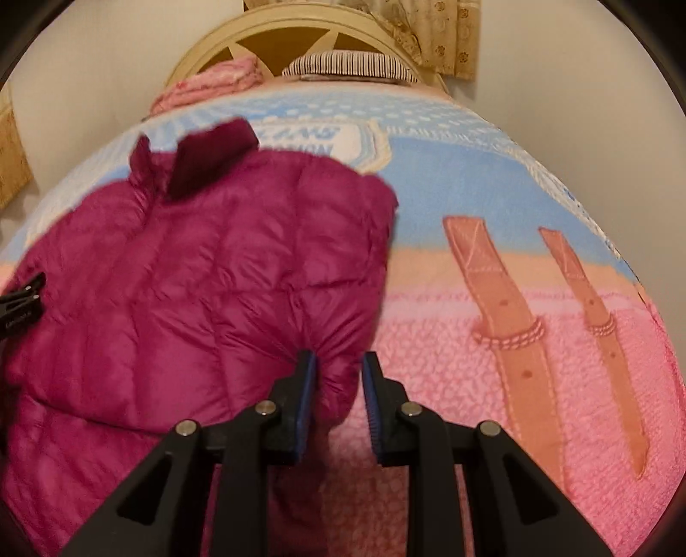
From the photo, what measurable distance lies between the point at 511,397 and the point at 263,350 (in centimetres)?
12.6

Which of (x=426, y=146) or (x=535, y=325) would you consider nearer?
(x=535, y=325)

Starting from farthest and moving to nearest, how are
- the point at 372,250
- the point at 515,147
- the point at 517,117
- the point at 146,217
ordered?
the point at 517,117 > the point at 515,147 > the point at 146,217 > the point at 372,250

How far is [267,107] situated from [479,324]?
0.649 m

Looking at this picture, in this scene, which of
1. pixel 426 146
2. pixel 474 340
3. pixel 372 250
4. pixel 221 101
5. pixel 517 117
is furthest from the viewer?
pixel 517 117

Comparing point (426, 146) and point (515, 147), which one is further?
point (515, 147)

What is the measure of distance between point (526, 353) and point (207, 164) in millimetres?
293

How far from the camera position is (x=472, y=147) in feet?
1.116

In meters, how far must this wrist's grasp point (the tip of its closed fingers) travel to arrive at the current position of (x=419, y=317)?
0.052

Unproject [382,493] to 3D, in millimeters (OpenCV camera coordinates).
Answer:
(19, 82, 82)

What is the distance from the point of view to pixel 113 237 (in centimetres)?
17.6

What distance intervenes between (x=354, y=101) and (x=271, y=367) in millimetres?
670

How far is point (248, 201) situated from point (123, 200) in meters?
0.183

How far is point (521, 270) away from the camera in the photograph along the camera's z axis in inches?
6.36

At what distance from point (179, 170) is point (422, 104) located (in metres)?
0.686

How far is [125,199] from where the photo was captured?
214mm

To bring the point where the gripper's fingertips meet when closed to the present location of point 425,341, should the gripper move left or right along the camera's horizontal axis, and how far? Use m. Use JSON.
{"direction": "right", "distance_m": 0.046}

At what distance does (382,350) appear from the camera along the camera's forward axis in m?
0.127

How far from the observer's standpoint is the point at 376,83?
88.1 cm

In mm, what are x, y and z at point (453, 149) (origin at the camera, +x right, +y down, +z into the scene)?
(179, -213, 322)

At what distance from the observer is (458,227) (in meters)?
0.193

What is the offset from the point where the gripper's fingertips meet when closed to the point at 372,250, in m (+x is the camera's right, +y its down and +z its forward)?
(0.021, -0.061, 0.023)

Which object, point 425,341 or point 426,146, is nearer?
point 425,341

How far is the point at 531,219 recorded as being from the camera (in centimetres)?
21.0

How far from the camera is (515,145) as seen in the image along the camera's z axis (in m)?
0.441

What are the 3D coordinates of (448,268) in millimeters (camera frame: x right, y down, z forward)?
(76, -15, 163)

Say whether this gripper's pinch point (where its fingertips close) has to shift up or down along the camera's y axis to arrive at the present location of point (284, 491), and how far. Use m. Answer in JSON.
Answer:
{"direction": "down", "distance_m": 0.045}
